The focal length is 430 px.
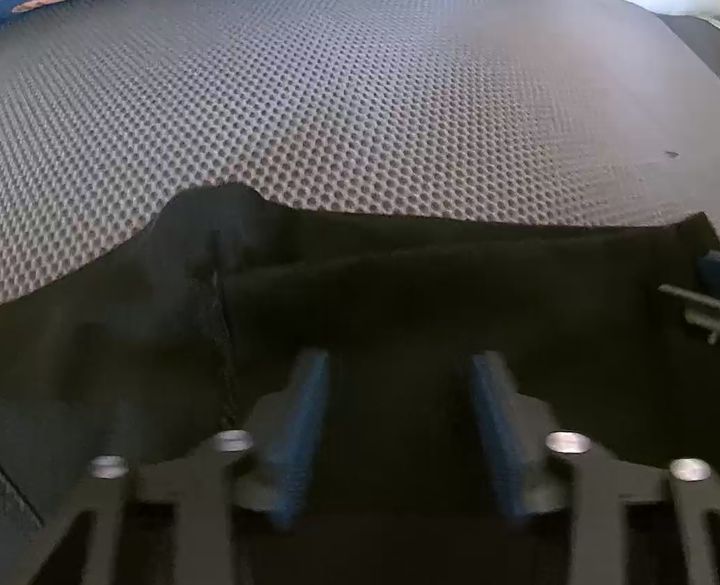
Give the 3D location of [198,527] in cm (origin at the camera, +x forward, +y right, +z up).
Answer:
(5.8, -2.6, -3.8)

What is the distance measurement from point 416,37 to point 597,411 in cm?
24.4

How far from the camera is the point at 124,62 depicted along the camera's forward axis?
0.203 meters

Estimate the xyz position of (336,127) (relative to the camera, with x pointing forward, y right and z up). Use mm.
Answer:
(198, -12, 79)

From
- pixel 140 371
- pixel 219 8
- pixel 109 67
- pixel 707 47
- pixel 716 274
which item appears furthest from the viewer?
pixel 707 47

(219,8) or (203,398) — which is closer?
(203,398)

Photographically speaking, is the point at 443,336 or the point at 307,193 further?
the point at 307,193

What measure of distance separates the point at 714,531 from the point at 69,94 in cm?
31.0

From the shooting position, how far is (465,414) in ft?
0.428

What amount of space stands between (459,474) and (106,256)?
0.140 metres

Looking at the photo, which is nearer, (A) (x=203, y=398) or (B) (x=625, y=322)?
(A) (x=203, y=398)

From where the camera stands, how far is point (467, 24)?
26.7cm

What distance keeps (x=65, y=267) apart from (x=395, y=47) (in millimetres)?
222

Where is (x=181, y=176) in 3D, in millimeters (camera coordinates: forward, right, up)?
(172, -79, 49)

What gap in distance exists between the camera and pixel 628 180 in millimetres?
215

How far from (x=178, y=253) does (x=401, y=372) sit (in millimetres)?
80

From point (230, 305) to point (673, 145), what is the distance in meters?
0.318

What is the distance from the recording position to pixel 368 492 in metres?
0.117

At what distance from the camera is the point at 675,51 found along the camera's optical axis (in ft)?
1.174

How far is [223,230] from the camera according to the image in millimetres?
131

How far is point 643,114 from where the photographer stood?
25.6 cm

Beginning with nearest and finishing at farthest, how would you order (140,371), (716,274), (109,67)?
1. (140,371)
2. (716,274)
3. (109,67)

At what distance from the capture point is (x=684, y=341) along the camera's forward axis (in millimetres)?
157
